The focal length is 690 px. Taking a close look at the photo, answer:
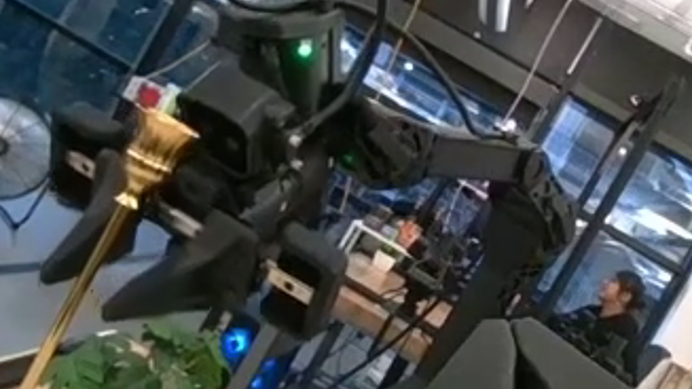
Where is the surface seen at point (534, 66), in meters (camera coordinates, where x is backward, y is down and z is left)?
(-3.566, -0.677, -0.998)

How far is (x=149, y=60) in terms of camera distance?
3.936 metres

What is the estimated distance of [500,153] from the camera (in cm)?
63.0

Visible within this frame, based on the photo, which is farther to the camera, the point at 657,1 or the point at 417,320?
the point at 657,1

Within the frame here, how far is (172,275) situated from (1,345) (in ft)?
8.438

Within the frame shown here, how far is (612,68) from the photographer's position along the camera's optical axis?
3502 millimetres

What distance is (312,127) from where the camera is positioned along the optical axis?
458 mm

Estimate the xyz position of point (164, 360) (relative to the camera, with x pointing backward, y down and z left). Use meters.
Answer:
(-0.668, 0.157, 0.168)

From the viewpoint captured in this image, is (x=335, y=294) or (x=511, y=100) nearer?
(x=335, y=294)

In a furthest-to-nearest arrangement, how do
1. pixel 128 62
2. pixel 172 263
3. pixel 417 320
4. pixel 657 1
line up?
pixel 128 62, pixel 657 1, pixel 417 320, pixel 172 263

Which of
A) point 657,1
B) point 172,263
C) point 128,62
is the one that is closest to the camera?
point 172,263

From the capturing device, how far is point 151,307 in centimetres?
35.8

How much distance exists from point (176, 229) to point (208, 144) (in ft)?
0.162

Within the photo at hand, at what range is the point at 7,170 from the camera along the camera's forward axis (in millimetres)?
3659

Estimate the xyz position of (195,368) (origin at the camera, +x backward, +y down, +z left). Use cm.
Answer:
(-69.0, 17.2, 14.4)

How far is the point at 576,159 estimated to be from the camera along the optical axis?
11.441 feet

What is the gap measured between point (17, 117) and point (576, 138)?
9.213 ft

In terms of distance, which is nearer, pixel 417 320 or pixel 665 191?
pixel 417 320

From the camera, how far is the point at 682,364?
319.0 cm

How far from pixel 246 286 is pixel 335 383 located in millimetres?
2941

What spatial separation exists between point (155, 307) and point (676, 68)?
3.651 metres

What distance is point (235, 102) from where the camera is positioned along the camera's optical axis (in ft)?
1.241

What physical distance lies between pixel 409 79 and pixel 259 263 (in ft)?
10.814
